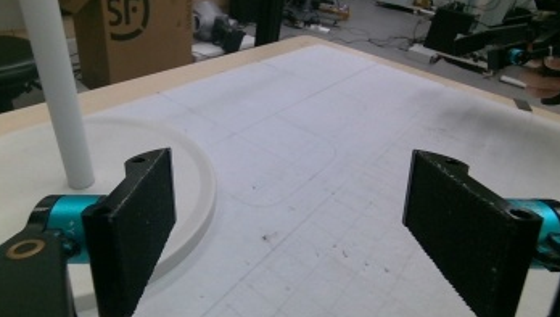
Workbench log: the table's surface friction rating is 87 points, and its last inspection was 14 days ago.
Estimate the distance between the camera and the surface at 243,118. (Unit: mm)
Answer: about 405 mm
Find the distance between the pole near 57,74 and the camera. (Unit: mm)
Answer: about 206 mm
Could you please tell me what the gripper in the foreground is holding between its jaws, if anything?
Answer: Nothing, it's empty
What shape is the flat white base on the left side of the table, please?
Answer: Round, like a disc
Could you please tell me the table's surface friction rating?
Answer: The table's surface friction rating is 87 points.
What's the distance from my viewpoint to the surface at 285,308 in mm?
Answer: about 214 mm
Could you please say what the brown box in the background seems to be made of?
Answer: It seems to be made of cardboard.
